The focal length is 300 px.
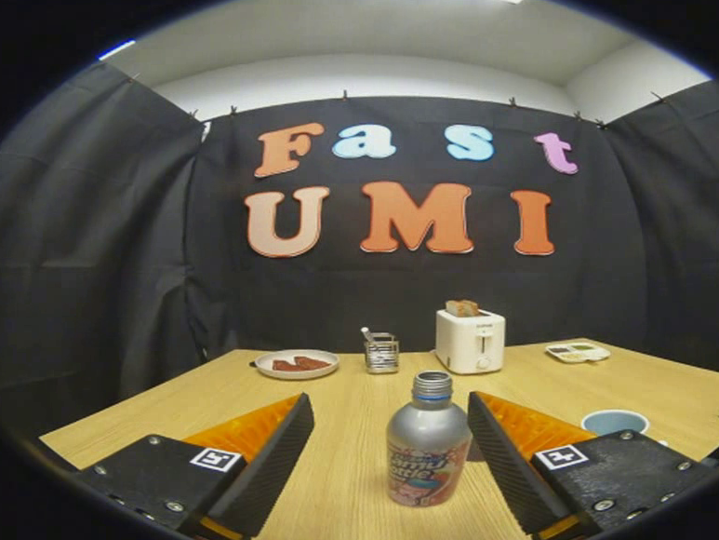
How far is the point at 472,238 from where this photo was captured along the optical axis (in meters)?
0.829

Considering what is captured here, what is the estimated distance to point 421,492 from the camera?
7.38 inches

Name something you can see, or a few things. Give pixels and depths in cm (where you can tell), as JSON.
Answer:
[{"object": "blue cup", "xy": [615, 422]}, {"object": "white toaster", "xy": [470, 339], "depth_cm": 60.5}, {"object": "silver bottle", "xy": [428, 442], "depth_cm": 18.2}, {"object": "small wire holder", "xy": [381, 352]}, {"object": "wooden table", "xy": [337, 411], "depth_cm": 45.4}, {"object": "small flat tray", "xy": [578, 352], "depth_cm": 62.4}]

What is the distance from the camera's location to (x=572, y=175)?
81.0 cm

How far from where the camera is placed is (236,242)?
0.893m

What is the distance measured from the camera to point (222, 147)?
920 millimetres

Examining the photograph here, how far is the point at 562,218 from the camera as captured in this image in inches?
31.80

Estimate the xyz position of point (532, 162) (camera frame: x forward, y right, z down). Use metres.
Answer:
(0.826, 0.553, -0.418)

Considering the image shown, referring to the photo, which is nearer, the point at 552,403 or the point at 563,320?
the point at 552,403

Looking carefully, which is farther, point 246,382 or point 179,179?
point 179,179

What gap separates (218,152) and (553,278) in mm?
1209

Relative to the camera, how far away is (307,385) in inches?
23.18

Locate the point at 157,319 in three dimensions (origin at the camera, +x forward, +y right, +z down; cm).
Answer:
(78.9, -63.3, 16.1)

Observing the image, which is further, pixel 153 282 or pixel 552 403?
pixel 153 282

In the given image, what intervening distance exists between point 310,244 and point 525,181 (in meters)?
0.705

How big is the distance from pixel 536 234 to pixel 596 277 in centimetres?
28.6

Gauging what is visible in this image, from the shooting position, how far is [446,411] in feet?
0.641

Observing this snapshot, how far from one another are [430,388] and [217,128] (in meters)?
1.170
